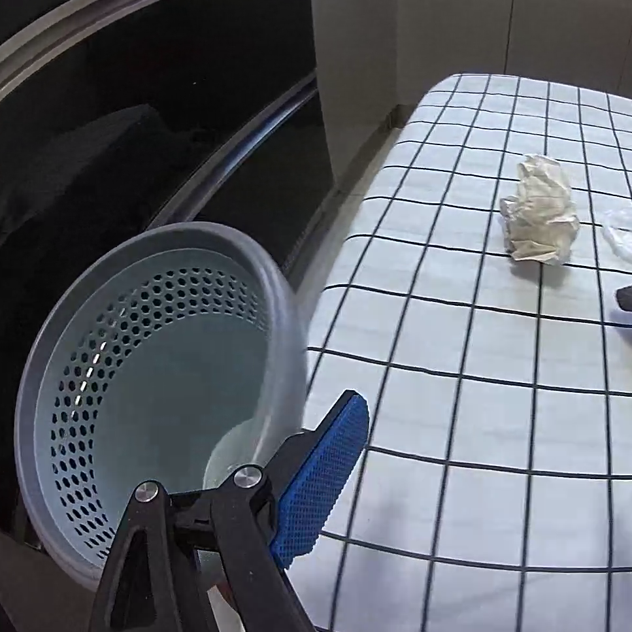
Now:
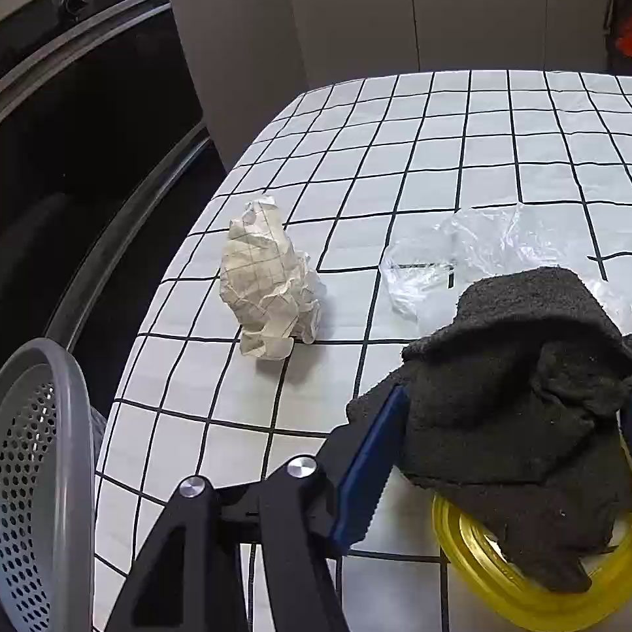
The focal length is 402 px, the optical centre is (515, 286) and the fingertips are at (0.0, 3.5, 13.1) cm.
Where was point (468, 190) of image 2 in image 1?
out of view
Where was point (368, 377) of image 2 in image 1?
[607, 289]
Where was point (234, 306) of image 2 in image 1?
[525, 222]
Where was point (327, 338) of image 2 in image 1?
[568, 262]
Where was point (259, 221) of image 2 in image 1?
[546, 169]
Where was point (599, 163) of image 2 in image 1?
out of view
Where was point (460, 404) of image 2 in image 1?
out of view
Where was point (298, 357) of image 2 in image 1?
[550, 270]
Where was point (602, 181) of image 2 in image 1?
out of view
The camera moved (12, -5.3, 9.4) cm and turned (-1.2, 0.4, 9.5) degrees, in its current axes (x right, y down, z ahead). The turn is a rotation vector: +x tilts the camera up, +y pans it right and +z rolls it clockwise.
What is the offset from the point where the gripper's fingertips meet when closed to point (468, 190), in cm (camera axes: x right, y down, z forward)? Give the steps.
Match in image 1: out of view, so can't triangulate
Depth ≈ 25.0 cm
Right of the camera ≈ -3.0 cm
Down from the camera ≈ -6.2 cm
Offset = (right, down, depth) − fingertips = (-3.0, -6.2, 25.0) − (0.0, 3.5, 13.1) = (-3.0, -9.7, 11.9) cm
Between the fingers? no
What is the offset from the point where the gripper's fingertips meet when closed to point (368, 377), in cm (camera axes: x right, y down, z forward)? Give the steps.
Match in image 1: (607, 289)
Lens distortion: small
Corrected for the turn = (607, 289) rotated by (1.2, -0.4, -9.5) degrees = (603, 266)
Shift in x = 603 − 368 = 235 px
Pixels from centre = 603 − 515 = 88 px
Depth = (focal length × move right − pixels from centre × move ahead) ÷ shift = (402 × 12 − 88 × 9.4) ÷ 235 = (4824 − 827.2) ÷ 235 = 3996.8 ÷ 235 = 17.0 cm
Right of the camera ≈ -6.7 cm
Down from the camera ≈ 4.1 cm
Offset = (right, down, depth) − fingertips = (-6.7, 4.1, 17.0) − (0.0, 3.5, 13.1) = (-6.7, 0.6, 3.9) cm
Between the fingers? no
